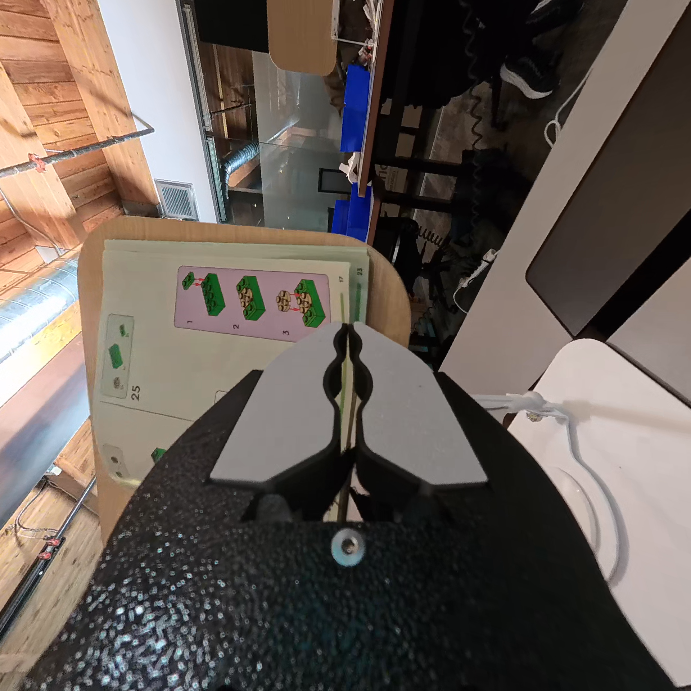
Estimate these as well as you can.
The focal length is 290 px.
(1) Distance of the point at (190, 134) from the lens?
Solution: 2.99 m
(2) Distance of the point at (438, 360) from the lens?
Solution: 2.18 m
(3) Distance of the point at (251, 127) from the lens?
Solution: 3.58 m
(4) Distance of the point at (122, 1) from the lens?
Solution: 2.38 m
(5) Distance of the point at (357, 36) from the lens?
Solution: 1.15 m
